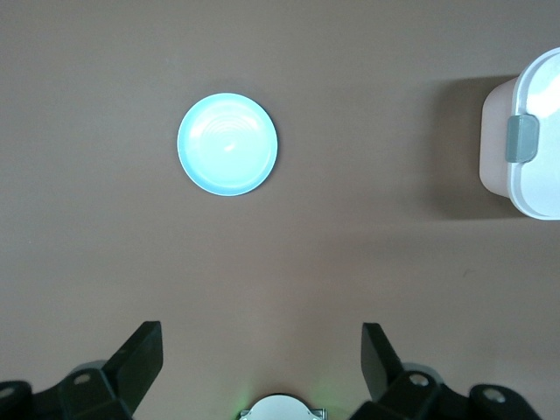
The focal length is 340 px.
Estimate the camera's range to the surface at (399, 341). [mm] around 698mm
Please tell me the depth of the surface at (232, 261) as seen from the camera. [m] around 0.677m
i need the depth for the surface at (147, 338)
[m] around 0.135m
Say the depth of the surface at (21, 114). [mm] around 638mm
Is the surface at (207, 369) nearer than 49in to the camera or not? yes
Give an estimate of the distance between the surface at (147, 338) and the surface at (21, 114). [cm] around 71.1cm
